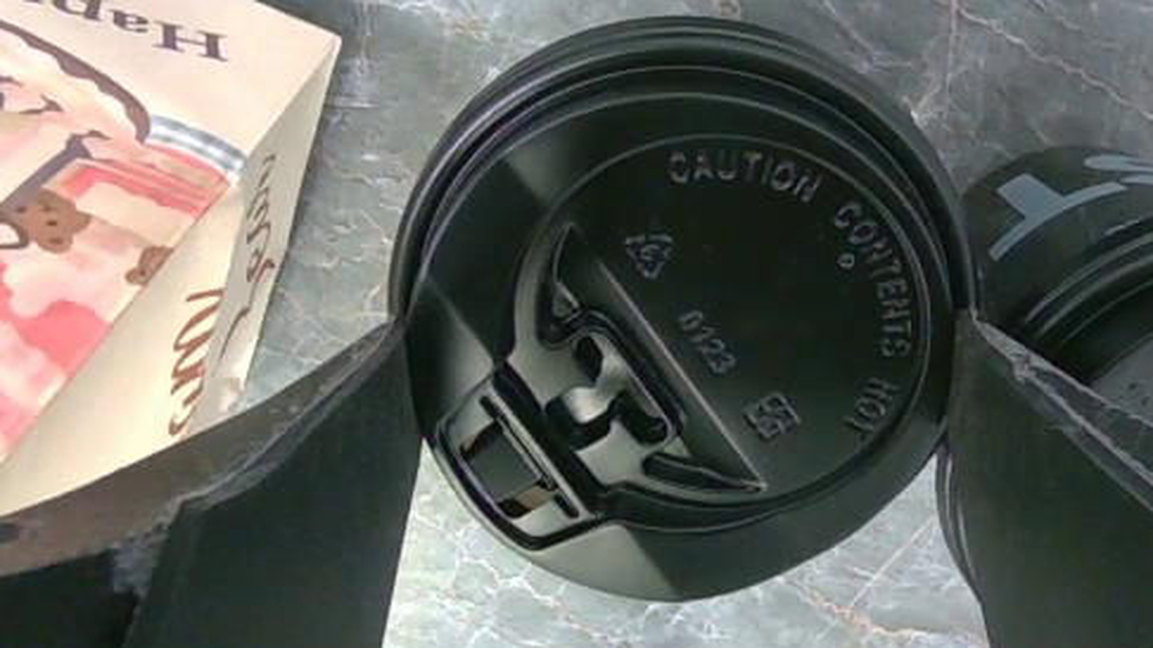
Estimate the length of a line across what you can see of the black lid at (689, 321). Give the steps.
Real size ≈ 8.7 cm
Endpoints: (624, 25), (748, 586)
Apparent size = √((748 − 624)² + (586 − 25)²) = 575 px
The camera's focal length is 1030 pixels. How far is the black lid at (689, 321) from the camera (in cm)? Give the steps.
Distance from the camera = focal length × real size / apparent size = 1030 × 8.7 / 575 = 15.6 cm
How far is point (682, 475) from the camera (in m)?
0.151
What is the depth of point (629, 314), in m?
0.144
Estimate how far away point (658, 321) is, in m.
0.144
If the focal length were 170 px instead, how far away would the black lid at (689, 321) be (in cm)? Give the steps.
Distance from the camera = focal length × real size / apparent size = 170 × 8.7 / 575 = 2.6 cm
